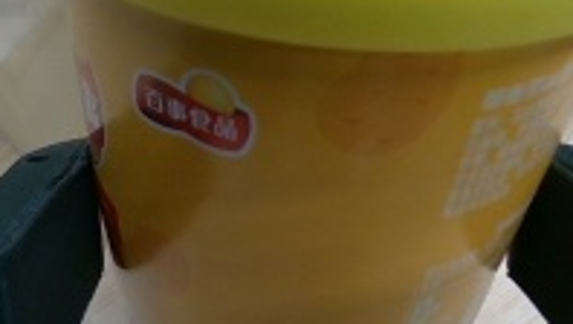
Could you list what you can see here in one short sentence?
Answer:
An orange-yellow canister with a yellow-green lid sits between two dark gripper jaws, with a pale surface behind.
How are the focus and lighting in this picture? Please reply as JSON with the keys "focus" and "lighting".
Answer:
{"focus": "soft and slightly blurry", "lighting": "dim and fairly even"}
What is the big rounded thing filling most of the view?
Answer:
A snack canister
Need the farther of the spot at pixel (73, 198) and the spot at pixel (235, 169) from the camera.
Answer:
the spot at pixel (73, 198)
